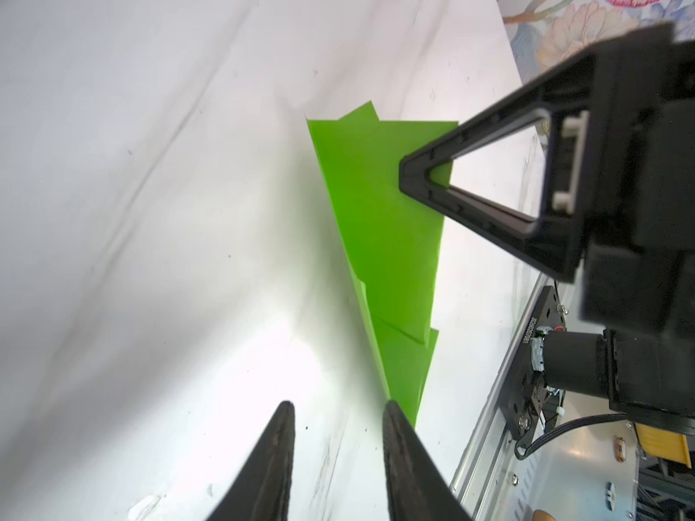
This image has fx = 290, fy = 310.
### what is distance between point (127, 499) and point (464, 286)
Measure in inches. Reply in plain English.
The distance separating point (127, 499) and point (464, 286) is roughly 10.8 in.

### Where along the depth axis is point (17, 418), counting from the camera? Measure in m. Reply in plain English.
Looking through the camera, point (17, 418) is about 0.098 m away.

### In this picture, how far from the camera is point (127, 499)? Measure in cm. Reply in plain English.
Measured from the camera, point (127, 499) is 11.5 cm away.

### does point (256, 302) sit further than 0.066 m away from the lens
yes

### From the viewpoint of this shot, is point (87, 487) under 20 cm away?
yes

